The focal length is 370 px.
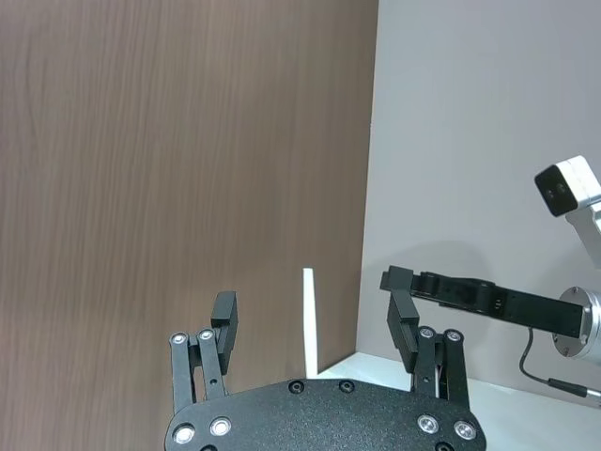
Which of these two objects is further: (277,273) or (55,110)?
(277,273)

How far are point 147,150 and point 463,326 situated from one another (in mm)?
657

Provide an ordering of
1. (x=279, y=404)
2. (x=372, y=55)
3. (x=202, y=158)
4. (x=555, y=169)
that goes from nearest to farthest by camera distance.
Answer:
(x=279, y=404) < (x=555, y=169) < (x=202, y=158) < (x=372, y=55)

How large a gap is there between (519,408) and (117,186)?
71.2 centimetres

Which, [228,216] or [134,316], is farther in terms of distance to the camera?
[228,216]

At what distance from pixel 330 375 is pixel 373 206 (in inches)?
14.12

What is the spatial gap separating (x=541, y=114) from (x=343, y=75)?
36.2 cm

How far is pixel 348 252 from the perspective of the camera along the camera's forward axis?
0.756 m

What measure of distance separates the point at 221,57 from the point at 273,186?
0.593ft

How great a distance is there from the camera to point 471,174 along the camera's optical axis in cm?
70.9

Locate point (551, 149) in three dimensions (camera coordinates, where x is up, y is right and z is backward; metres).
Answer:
(0.137, 0.446, -0.646)

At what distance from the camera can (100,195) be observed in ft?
1.032

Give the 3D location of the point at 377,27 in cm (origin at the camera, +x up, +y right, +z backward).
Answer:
(43.7, 17.1, -80.2)

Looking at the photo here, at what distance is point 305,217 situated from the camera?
1.989 feet

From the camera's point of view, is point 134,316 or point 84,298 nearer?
point 84,298

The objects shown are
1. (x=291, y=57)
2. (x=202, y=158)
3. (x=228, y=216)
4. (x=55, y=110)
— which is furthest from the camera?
(x=291, y=57)

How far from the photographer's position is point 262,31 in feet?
1.592

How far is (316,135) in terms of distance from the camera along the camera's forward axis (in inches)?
24.45

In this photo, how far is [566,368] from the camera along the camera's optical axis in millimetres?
642

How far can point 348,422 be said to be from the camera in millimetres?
111

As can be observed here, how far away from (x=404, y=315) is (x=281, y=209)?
401mm

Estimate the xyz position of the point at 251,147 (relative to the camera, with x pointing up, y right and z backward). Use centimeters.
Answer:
(10.3, -6.3, -48.2)

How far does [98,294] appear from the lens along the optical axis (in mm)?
319
